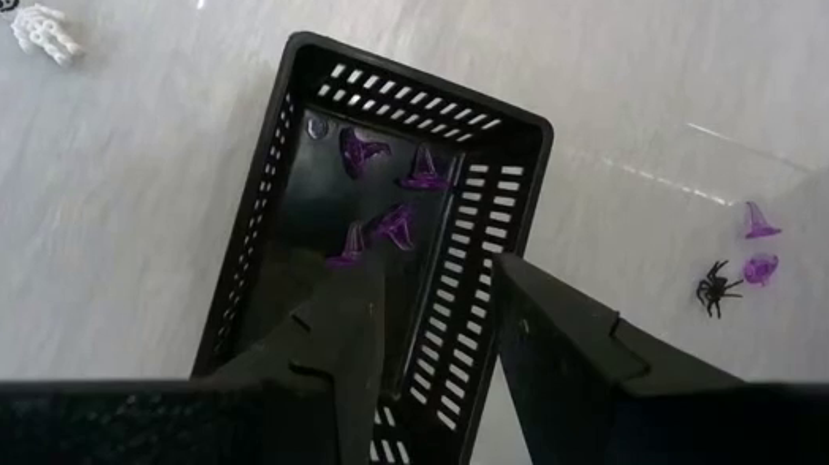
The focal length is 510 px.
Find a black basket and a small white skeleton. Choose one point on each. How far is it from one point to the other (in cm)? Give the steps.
Black basket: pixel (342, 87), depth ≈ 21.1 cm
Small white skeleton: pixel (38, 21), depth ≈ 19.4 cm
Difference in the image plane ≈ 11.7 cm
Depth difference = 21.1 − 19.4 = 1.7 cm
Straight-line distance = √(difference in the image plane² + depth difference²) = √(11.7² + 1.7²) = 11.8 cm
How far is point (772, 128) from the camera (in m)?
0.32
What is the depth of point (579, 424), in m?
0.07
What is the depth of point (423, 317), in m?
0.25
